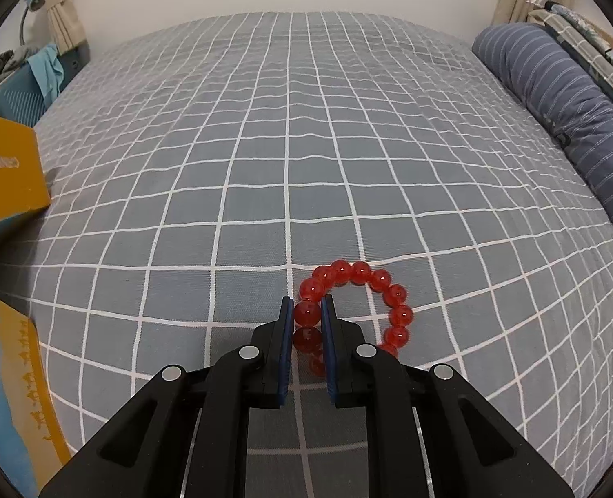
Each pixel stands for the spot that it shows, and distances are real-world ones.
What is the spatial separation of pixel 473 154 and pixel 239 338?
32.7cm

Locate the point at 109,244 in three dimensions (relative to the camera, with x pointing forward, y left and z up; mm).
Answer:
(157, 159, 3)

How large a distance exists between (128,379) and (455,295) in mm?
216

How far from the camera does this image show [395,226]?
0.178 meters

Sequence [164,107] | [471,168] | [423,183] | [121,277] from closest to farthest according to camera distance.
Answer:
1. [121,277]
2. [423,183]
3. [471,168]
4. [164,107]

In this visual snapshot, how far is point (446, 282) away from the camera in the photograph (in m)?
0.152

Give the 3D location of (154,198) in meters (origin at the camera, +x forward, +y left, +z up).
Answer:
(0.185, 0.131, 0.043)

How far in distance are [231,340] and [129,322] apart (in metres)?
0.072

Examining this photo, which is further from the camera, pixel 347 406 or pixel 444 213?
pixel 444 213

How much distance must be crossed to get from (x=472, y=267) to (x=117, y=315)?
254 mm

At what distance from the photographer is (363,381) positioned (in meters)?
0.066

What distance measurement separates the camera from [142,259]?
152mm

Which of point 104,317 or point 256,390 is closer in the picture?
point 256,390

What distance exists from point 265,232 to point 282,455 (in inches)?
5.47

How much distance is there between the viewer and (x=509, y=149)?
0.280 metres

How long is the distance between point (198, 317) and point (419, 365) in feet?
0.431

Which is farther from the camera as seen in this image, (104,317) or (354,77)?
(354,77)

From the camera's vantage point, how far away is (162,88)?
0.336 m

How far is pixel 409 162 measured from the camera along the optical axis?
0.226 meters

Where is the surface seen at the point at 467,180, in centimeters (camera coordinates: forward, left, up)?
(21.7, -16.8, 7.1)

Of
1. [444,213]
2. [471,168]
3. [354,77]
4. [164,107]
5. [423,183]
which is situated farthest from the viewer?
[354,77]

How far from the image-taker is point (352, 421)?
0.106 metres

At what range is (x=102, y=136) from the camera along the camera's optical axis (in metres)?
0.263
